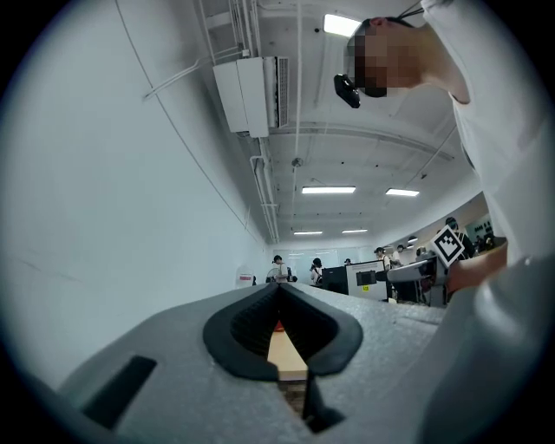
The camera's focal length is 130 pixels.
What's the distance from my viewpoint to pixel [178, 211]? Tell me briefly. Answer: The camera depth at pixel [178, 211] is 3 ft.
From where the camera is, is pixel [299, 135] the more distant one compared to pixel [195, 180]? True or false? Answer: true
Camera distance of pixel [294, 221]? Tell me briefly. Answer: Pixel [294, 221] has a depth from the camera of 19 ft.
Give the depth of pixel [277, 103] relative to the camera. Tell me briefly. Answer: The depth of pixel [277, 103] is 4 ft.
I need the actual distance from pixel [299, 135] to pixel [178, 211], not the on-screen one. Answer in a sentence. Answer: The real-world distance between pixel [299, 135] and pixel [178, 211] is approximately 8 ft.
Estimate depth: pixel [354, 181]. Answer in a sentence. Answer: Seen from the camera, pixel [354, 181] lies at a depth of 12 ft.
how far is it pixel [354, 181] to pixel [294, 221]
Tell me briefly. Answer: The distance of pixel [354, 181] from pixel [294, 221] is about 10 ft.
